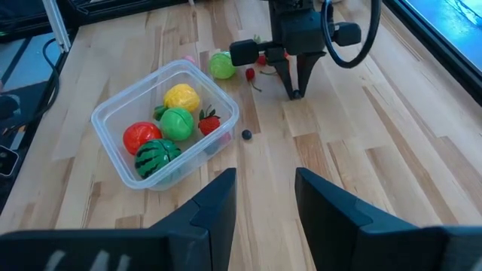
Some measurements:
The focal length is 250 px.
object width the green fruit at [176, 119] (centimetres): 4.7
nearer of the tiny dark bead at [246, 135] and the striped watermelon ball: striped watermelon ball
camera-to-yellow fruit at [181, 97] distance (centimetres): 39.3
